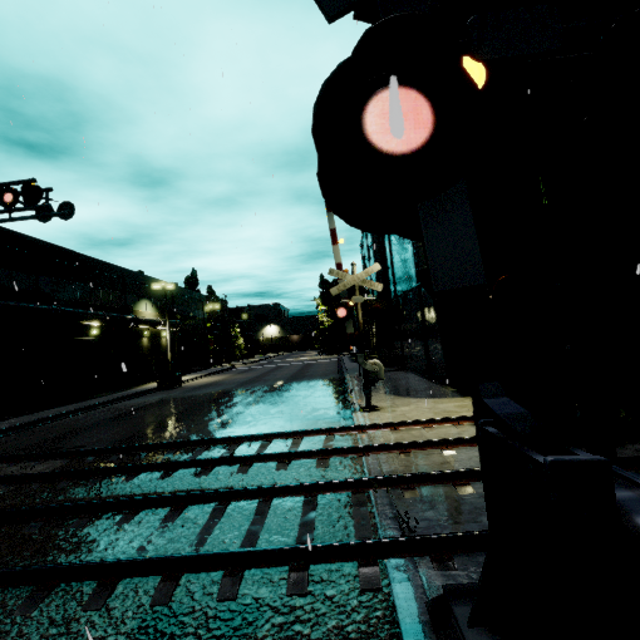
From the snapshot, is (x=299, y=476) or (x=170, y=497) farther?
(x=299, y=476)

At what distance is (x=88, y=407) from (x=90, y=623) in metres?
22.6

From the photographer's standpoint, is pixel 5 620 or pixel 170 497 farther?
pixel 170 497

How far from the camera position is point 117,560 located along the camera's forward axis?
16.0 ft

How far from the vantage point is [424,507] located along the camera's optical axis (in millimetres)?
6026

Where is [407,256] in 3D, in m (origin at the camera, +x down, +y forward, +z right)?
(-3.88, 24.16, 5.24)

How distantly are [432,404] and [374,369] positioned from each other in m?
2.39

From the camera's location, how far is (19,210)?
1272 cm

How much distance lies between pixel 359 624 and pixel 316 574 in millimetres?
813

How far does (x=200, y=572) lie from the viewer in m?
4.79

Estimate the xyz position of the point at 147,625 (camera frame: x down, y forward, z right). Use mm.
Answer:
(3087, 4159, -1752)

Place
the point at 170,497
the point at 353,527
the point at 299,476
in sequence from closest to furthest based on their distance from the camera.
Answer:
the point at 353,527 → the point at 170,497 → the point at 299,476

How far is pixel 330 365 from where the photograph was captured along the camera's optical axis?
43714 mm

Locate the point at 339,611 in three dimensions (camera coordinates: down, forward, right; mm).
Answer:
(2883, 4125, 191)

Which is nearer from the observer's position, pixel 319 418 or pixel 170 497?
pixel 170 497

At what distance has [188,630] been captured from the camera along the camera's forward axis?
4059 mm

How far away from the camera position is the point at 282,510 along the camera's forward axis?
651cm

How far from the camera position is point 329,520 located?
6042 mm

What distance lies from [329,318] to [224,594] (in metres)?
67.6

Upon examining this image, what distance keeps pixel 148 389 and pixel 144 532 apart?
90.6 feet

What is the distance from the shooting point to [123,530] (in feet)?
20.8

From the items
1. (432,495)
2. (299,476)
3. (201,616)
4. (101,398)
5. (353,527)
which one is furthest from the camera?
(101,398)

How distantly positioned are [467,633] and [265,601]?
2.15 metres
